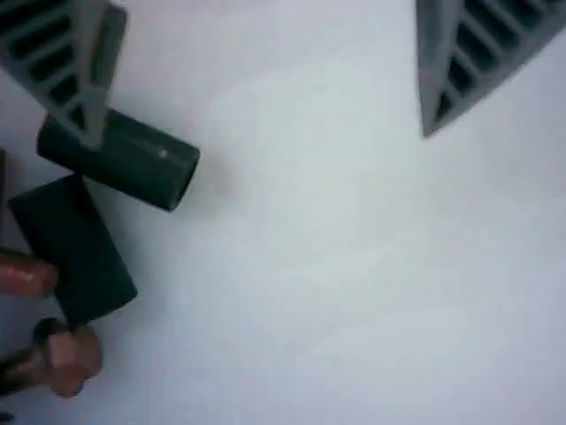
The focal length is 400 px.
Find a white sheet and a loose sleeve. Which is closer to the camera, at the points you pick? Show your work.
White sheet: pixel (354, 266), depth ≈ 20.9 cm
Loose sleeve: pixel (119, 159), depth ≈ 17.0 cm
Comparison: 17.0 < 20.9
Closer to the camera: loose sleeve
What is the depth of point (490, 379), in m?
0.203
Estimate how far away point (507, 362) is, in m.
0.203
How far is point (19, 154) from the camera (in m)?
0.218
